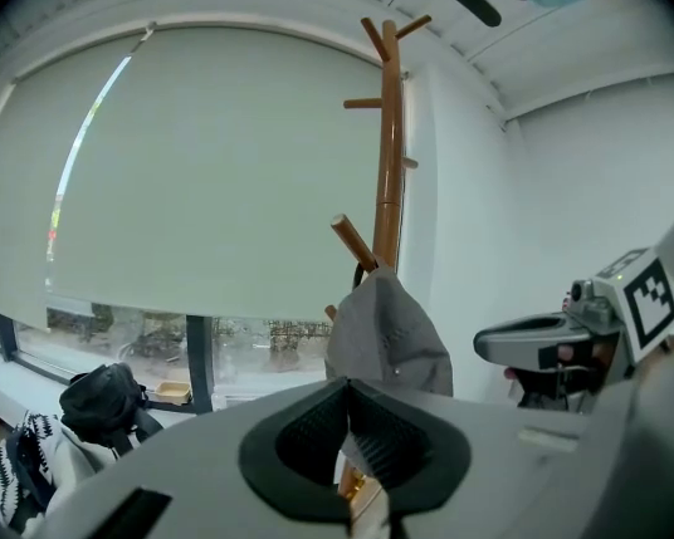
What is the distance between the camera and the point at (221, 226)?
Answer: About 661 millimeters
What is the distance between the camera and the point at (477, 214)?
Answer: About 608 millimeters
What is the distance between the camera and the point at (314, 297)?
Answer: About 792 millimeters
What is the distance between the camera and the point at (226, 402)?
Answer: About 653 millimeters
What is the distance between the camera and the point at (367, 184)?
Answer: About 878 millimeters
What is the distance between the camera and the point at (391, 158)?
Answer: About 235 millimeters
